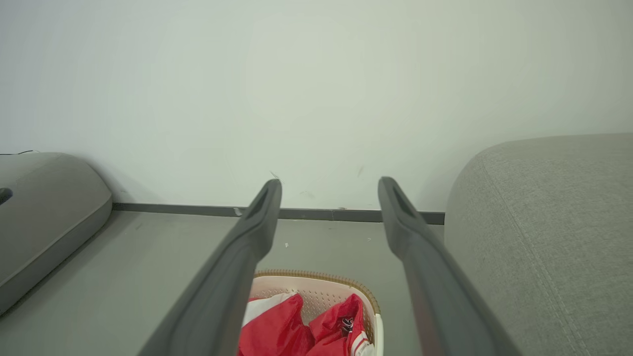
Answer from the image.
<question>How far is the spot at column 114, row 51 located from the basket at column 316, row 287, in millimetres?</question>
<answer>about 721 mm</answer>
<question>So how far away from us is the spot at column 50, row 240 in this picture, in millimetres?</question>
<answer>about 643 mm</answer>
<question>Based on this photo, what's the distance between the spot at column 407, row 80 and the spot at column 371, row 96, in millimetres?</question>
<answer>about 72 mm</answer>
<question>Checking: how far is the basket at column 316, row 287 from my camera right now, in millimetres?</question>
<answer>about 465 mm</answer>
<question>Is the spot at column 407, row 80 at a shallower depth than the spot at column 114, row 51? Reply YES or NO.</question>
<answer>YES</answer>
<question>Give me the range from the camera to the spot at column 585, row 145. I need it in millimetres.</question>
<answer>about 299 mm</answer>
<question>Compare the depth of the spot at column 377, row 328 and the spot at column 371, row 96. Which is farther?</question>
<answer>the spot at column 371, row 96</answer>
